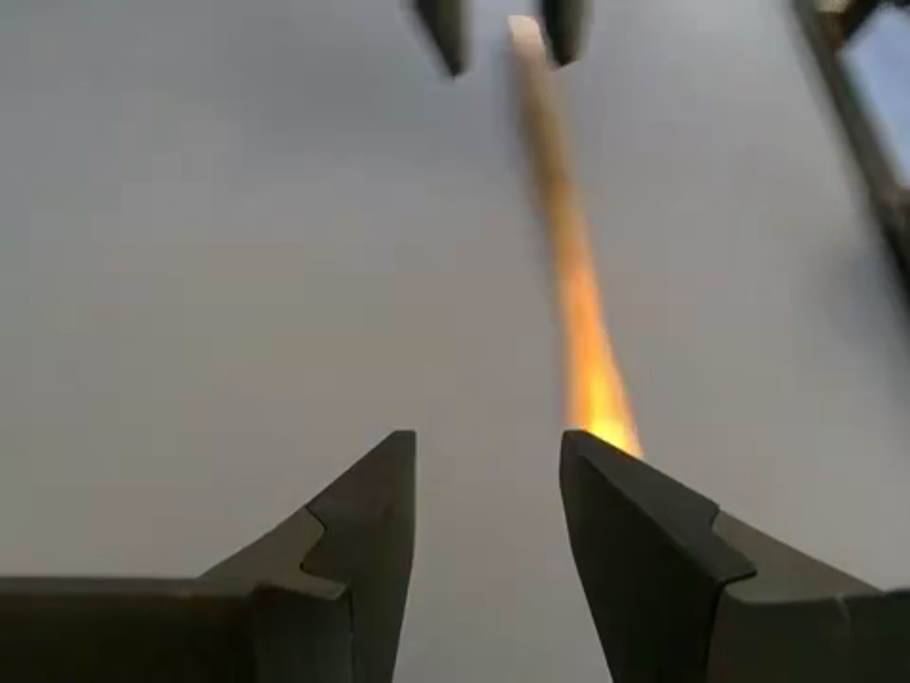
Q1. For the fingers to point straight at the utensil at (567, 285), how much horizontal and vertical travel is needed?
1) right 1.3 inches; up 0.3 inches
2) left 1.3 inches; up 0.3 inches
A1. 1) right 1.3 inches; up 0.3 inches

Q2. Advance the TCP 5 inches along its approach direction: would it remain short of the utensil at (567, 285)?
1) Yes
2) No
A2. 2) No

